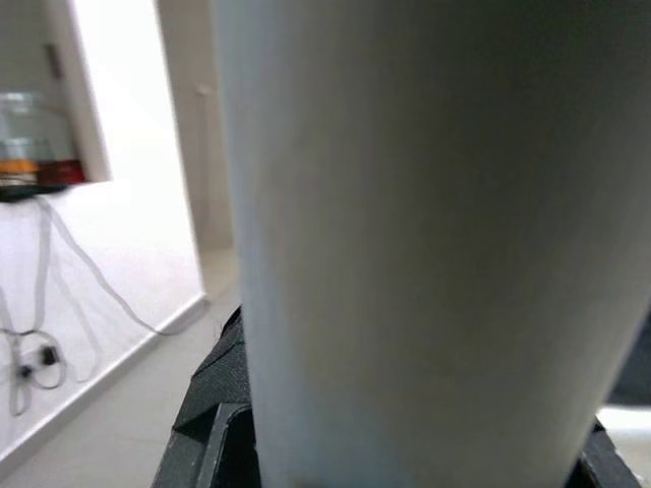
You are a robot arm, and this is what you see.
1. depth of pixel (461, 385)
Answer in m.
Estimated at 0.048 metres.
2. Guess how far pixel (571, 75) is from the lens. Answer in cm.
Close to 3.5 centimetres.
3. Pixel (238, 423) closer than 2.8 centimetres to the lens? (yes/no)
no
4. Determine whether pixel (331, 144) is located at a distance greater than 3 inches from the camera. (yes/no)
no
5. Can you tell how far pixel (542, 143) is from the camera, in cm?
It's about 3.7 centimetres away.
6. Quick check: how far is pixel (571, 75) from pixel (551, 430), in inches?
roughly 1.7 inches
